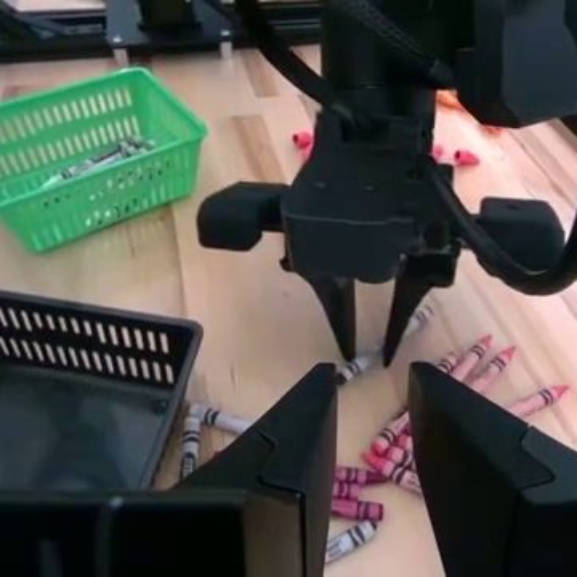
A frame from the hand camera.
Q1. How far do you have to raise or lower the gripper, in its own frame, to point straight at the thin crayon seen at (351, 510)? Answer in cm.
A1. Down: 13.6 centimetres

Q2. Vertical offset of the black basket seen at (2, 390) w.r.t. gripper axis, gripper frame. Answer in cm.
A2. Down: 9.7 centimetres

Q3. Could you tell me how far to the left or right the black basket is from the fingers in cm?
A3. Left: 19.5 centimetres

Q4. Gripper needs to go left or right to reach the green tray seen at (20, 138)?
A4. Left

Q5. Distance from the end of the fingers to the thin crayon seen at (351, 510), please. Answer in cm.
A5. 17.4 centimetres

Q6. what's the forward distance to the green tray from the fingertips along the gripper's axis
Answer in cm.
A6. 31.1 centimetres

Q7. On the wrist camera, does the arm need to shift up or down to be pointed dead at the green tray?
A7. Up

